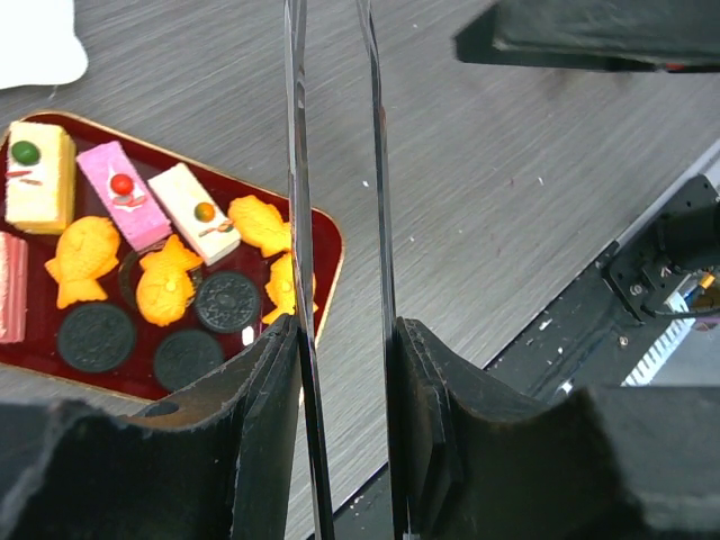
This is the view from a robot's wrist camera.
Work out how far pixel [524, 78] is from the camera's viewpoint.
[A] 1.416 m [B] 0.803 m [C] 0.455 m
[C] 0.455 m
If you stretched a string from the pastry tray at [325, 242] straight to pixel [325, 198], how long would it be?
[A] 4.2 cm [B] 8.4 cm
[A] 4.2 cm
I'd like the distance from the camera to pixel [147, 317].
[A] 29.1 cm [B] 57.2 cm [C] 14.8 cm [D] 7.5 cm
[A] 29.1 cm
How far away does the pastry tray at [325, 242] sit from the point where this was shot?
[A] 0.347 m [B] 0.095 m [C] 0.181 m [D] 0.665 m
[A] 0.347 m
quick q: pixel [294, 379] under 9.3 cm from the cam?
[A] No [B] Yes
[A] No
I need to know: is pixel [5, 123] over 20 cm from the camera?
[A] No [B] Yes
[B] Yes
